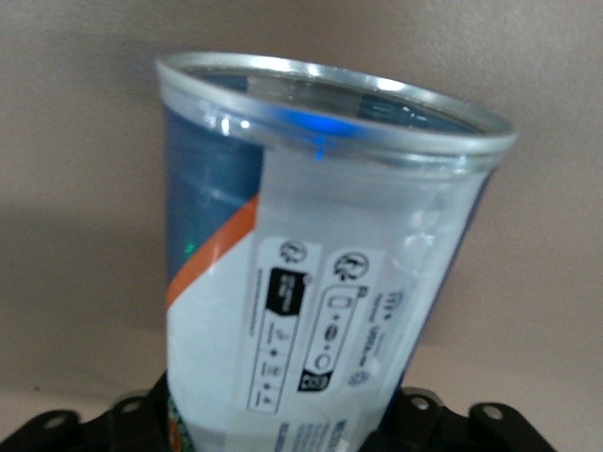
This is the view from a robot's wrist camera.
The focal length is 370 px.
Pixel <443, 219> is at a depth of 0.09 meters.
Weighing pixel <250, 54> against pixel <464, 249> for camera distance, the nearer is pixel <250, 54>.
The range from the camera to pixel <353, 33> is 0.11 meters.
